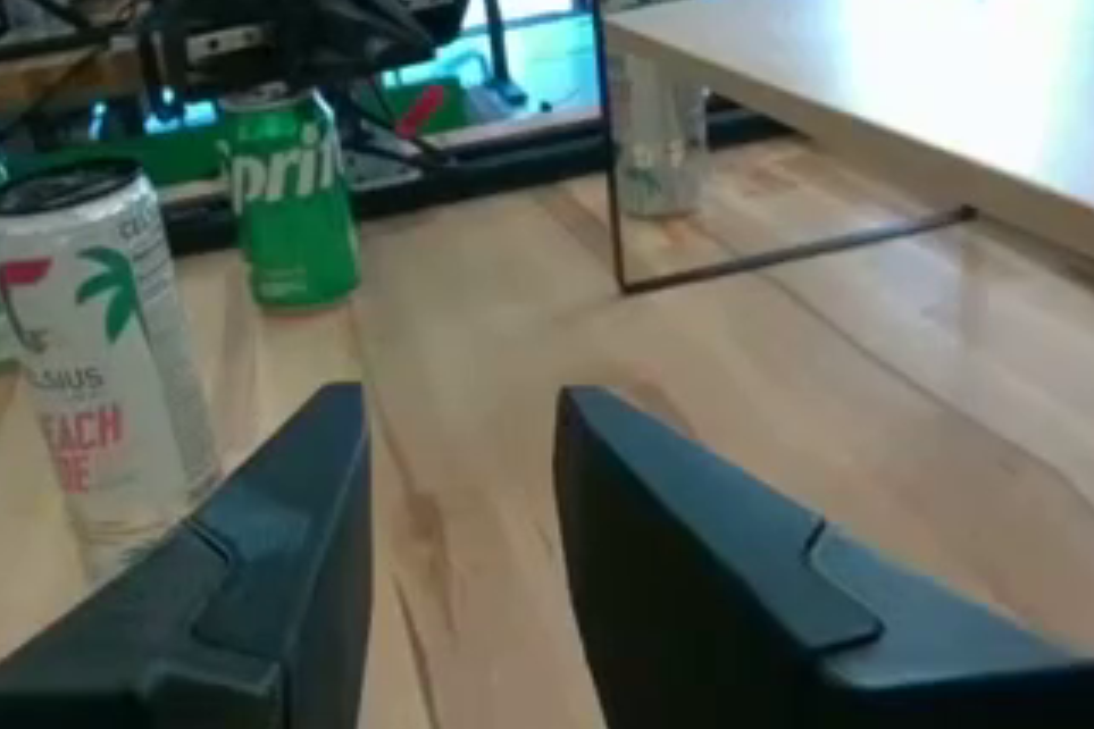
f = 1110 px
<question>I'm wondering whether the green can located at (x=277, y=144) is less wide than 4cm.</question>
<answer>No.</answer>
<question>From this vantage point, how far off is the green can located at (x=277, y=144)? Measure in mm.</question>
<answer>Seen from the camera, the green can located at (x=277, y=144) lies at a depth of 596mm.</answer>
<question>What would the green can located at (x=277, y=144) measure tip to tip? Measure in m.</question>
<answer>The overall length of the green can located at (x=277, y=144) works out to 0.124m.</answer>
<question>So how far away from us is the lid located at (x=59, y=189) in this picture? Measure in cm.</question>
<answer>The lid located at (x=59, y=189) appears at a camera distance of 34.9cm.</answer>
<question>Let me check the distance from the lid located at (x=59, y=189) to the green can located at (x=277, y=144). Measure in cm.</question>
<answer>The estimated distance from the green can located at (x=277, y=144) to the lid located at (x=59, y=189) is 25.5cm.</answer>
